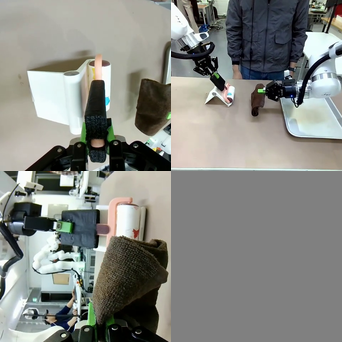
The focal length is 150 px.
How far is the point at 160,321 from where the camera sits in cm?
22.8

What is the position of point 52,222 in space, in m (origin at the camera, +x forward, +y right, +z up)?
(0.344, -0.075, 0.078)

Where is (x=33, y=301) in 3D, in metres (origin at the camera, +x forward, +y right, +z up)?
(5.451, -1.990, -1.672)

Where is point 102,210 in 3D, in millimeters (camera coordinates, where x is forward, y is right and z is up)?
(340, 38, 105)

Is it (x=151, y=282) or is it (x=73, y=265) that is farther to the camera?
(x=73, y=265)

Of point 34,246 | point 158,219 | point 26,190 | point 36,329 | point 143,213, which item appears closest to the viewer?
point 158,219

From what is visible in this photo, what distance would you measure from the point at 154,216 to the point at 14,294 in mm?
4785

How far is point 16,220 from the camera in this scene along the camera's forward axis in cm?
37.3

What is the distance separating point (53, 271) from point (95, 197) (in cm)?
399.3

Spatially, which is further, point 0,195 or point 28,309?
point 0,195

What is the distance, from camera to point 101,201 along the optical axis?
2.340ft

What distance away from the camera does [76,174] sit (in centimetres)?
382.8

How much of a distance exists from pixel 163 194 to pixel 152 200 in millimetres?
38

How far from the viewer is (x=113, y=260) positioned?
5.01 inches

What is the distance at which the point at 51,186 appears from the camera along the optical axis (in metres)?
5.556

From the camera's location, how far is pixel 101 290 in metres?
0.129

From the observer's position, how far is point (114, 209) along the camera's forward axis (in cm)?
30.8

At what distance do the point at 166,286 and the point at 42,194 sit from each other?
613.0cm

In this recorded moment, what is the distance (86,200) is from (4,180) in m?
3.163

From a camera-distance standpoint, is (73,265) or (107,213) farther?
(73,265)

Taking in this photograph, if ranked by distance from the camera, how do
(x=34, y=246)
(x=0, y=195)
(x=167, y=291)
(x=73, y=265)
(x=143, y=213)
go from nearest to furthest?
(x=167, y=291) < (x=143, y=213) < (x=73, y=265) < (x=0, y=195) < (x=34, y=246)

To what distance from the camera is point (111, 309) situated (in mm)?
121

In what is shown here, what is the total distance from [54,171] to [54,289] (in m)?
4.239
